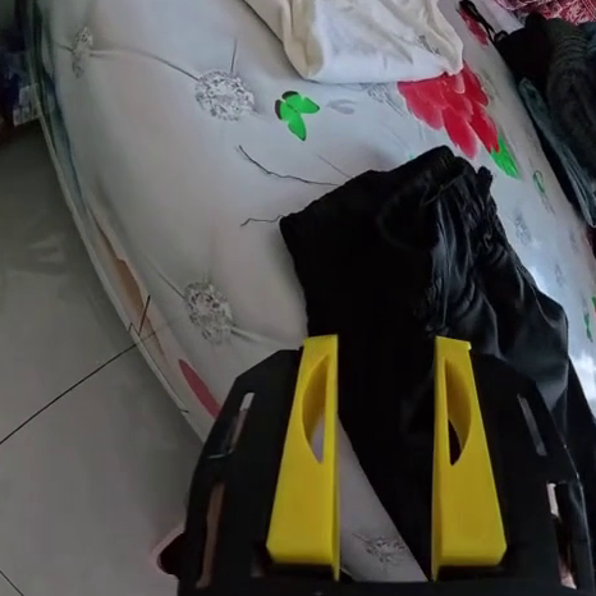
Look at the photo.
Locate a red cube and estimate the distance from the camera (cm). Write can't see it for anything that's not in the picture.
can't see it
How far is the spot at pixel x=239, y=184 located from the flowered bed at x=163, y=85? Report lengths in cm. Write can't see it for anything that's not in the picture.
6.8
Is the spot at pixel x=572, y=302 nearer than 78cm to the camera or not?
yes
